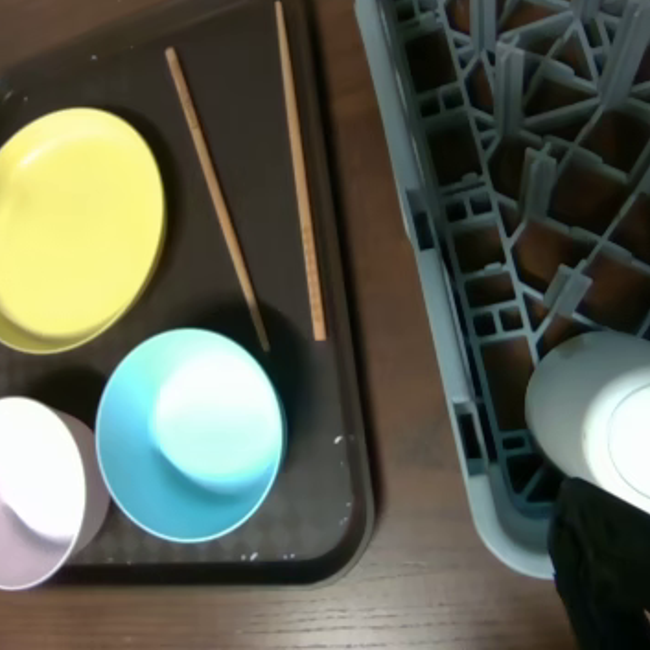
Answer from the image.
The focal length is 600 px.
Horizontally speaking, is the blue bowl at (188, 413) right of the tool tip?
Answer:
no
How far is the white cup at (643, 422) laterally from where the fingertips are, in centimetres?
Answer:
14.0 cm to the right.
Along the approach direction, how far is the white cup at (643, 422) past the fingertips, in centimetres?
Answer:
That'd be 10.3 cm.
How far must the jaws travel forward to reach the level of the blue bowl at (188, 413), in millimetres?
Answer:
Still 251 mm.
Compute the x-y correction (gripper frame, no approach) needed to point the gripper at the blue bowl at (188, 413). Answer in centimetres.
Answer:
Go 3.7 cm to the left and 14.5 cm down.
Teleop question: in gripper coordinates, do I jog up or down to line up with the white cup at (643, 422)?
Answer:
In the gripper's frame, pointing straight at the white cup at (643, 422) requires the gripper to move down.
